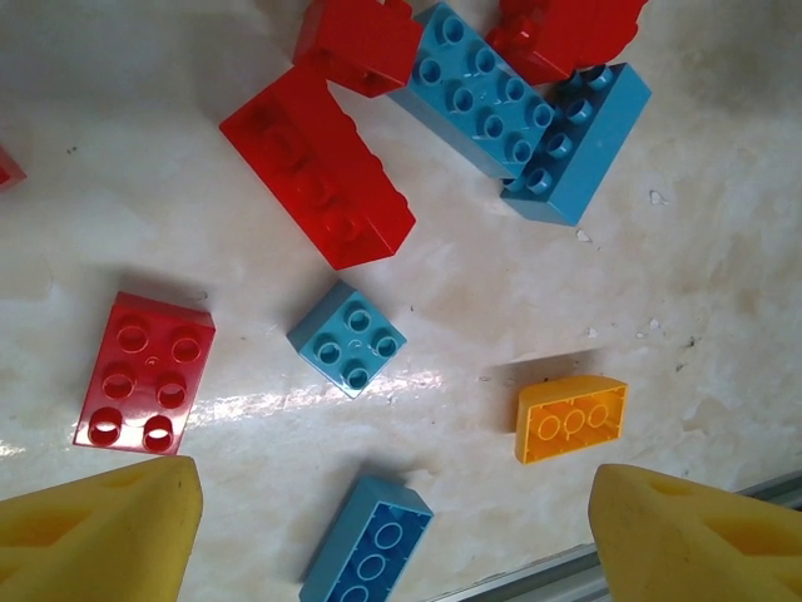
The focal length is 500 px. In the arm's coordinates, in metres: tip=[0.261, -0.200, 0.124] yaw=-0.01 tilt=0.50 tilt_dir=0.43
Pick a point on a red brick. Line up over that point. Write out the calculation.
Red brick: at (144, 373)
Where the gripper would land: (268, 329)
Offset right in the image ≈ -0.044 m
Offset up in the image ≈ -0.004 m
Image right, in the arm's axes = (cos(yaw), sin(yaw)) = (cos(-0.01), sin(-0.01)) = (1.000, -0.010)
Image up, in the arm's axes = (-sin(yaw), cos(yaw)) = (0.010, 1.000)
Move = offset right × image right + offset up × image up = -0.044 × (1.000, -0.010) + (-0.004) × (0.010, 1.000) = (-0.044, -0.004) m
Target = tip + move = (0.261, -0.200) + (-0.044, -0.004) = (0.217, -0.204) m
Distance to move = √((-0.044)² + (-0.004)²) = 0.044 m
Lined up before the move (within 0.02 m)? 0.044 ≥ 0.02, so no
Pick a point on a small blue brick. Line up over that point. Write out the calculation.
Small blue brick: at (347, 339)
Where the gripper would land: (268, 329)
Offset right in the image ≈ 0.024 m
Offset up in the image ≈ -0.002 m
Image right, in the arm's axes = (cos(yaw), sin(yaw)) = (cos(-0.01), sin(-0.01)) = (1.000, -0.010)
Image up, in the arm's axes = (-sin(yaw), cos(yaw)) = (0.010, 1.000)
Move = offset right × image right + offset up × image up = 0.024 × (1.000, -0.010) + (-0.002) × (0.010, 1.000) = (0.024, -0.002) m
Target = tip + move = (0.261, -0.200) + (0.024, -0.002) = (0.285, -0.202) m
Distance to move = √(0.024² + (-0.002)²) = 0.024 m
Lined up before the move (within 0.02 m)? 0.024 ≥ 0.02, so no
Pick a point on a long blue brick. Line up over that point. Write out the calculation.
Long blue brick: at (366, 548)
Where the gripper would land: (268, 329)
Offset right in the image ≈ 0.032 m
Offset up in the image ≈ -0.099 m
Image right, in the arm's axes = (cos(yaw), sin(yaw)) = (cos(-0.01), sin(-0.01)) = (1.000, -0.010)
Image up, in the arm's axes = (-sin(yaw), cos(yaw)) = (0.010, 1.000)
Move = offset right × image right + offset up × image up = 0.032 × (1.000, -0.010) + (-0.099) × (0.010, 1.000) = (0.031, -0.099) m
Target = tip + move = (0.261, -0.200) + (0.031, -0.099) = (0.292, -0.299) m
Distance to move = √(0.031² + (-0.099)²) = 0.104 m
Lined up before the move (within 0.02 m)? 0.104 ≥ 0.02, so no
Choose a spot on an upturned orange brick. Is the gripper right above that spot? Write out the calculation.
Upturned orange brick: at (570, 420)
Where the gripper would land: (268, 329)
Offset right in the image ≈ 0.141 m
Offset up in the image ≈ -0.061 m
Image right, in the arm's axes = (cos(yaw), sin(yaw)) = (cos(-0.01), sin(-0.01)) = (1.000, -0.010)
Image up, in the arm's axes = (-sin(yaw), cos(yaw)) = (0.010, 1.000)
Move = offset right × image right + offset up × image up = 0.141 × (1.000, -0.010) + (-0.061) × (0.010, 1.000) = (0.140, -0.062) m
Target = tip + move = (0.261, -0.200) + (0.140, -0.062) = (0.401, -0.262) m
Distance to move = √(0.140² + (-0.062)²) = 0.153 m
Lined up (within 0.02 m)? 0.153 ≥ 0.02, so no
